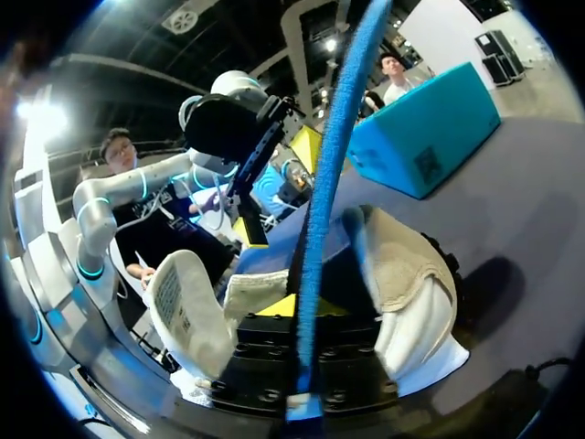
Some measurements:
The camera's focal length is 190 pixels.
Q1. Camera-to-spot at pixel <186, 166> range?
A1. roughly 55.4 cm

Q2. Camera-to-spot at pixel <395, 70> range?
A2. roughly 101.6 cm

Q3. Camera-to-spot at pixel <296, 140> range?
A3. roughly 14.0 cm

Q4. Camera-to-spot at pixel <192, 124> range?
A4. roughly 15.4 cm

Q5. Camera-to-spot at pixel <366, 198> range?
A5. roughly 41.5 cm

